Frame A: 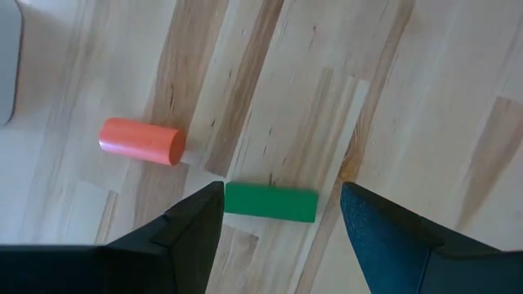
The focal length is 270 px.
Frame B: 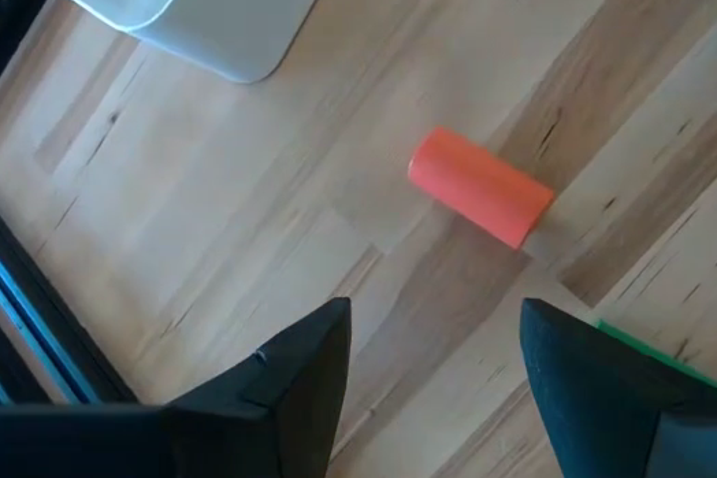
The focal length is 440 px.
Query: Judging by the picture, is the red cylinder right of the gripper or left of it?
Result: right
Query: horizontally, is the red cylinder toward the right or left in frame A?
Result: left
